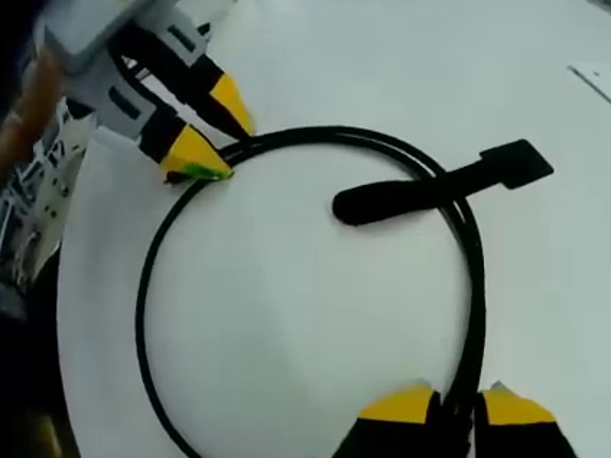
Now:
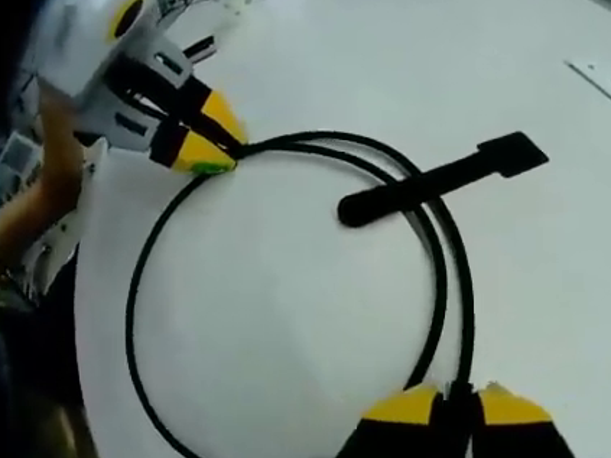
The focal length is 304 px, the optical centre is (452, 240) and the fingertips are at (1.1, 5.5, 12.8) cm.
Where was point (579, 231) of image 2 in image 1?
[582, 246]
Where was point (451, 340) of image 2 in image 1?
[450, 343]
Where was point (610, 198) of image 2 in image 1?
out of view
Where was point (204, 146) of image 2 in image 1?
[199, 145]
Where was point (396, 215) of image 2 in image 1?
[397, 223]
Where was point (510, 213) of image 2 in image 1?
[515, 221]
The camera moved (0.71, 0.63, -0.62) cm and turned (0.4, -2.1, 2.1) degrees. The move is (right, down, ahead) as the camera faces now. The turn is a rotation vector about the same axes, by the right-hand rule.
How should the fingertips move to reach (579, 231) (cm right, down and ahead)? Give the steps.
Match in image 1: (582, 246)
Lens distortion: small
Without the rotation = (582, 246) rotated by (-0.4, 2.1, -2.1) degrees = (596, 243)
Parallax in x = 596 - 579 = 17 px
Pixels from centre = 596 - 452 = 144 px
Depth = (focal length * move right - pixels from centre * move ahead) / parallax = (304 * 0.71 - 144 * (-0.62)) / 17 = (215.84 - (-89.28)) / 17 = 305.12 / 17 = 17.9 cm
Right of the camera ≈ 8.0 cm
Down from the camera ≈ -0.6 cm
Offset = (right, down, depth) - fingertips = (8.0, -0.6, 17.9) - (1.1, 5.5, 12.8) = (6.9, -6.1, 5.1) cm
Between the fingers? no
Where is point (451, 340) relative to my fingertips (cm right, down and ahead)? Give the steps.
Match in image 1: (450, 343)
Lens distortion: too large to triangulate
Depth by eye ≈ 13.6 cm
Right of the camera = (x - centre x) * depth / focal length = (451 - 452) * 13.6 / 304 = 0.0 cm
Down from the camera = (y - centre y) * depth / focal length = (340 - 240) * 13.6 / 304 = 4.5 cm
Offset = (right, down, depth) - fingertips = (0.0, 4.5, 13.6) - (1.1, 5.5, 12.8) = (-1.1, -1.0, 0.8) cm
Between the fingers? maybe
